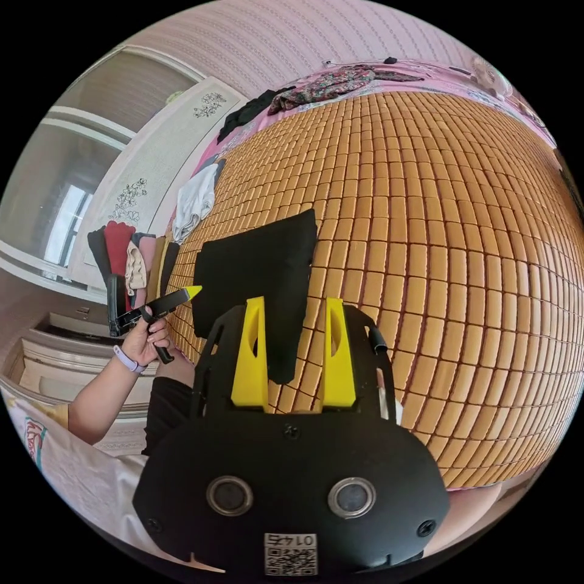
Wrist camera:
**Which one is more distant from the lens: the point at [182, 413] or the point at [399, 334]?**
The point at [182, 413].

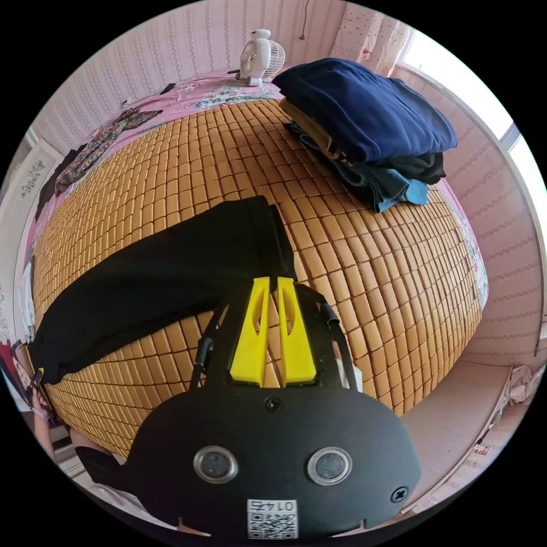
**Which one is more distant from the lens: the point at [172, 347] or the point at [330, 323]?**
The point at [172, 347].

